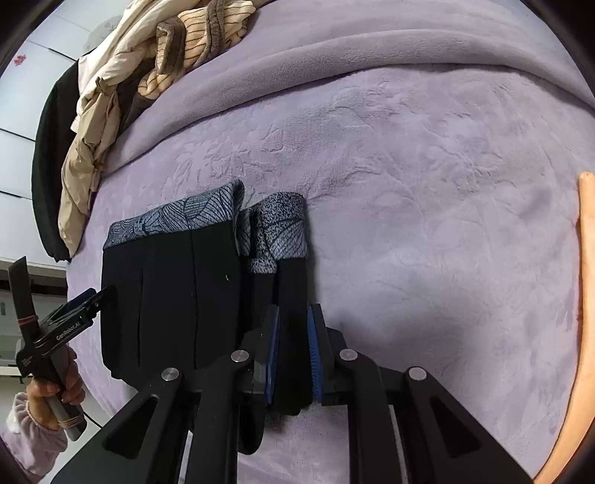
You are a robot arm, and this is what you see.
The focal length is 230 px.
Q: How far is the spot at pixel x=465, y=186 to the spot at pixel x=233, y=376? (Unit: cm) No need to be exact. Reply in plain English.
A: Around 17 centimetres.
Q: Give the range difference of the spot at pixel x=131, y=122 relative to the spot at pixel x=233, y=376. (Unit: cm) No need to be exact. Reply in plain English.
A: The spot at pixel x=131, y=122 is farther by 26 centimetres.
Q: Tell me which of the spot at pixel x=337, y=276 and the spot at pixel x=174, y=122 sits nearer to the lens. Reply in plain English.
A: The spot at pixel x=337, y=276, by the look of it.
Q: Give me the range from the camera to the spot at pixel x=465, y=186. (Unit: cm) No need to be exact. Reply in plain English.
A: Roughly 12 centimetres.
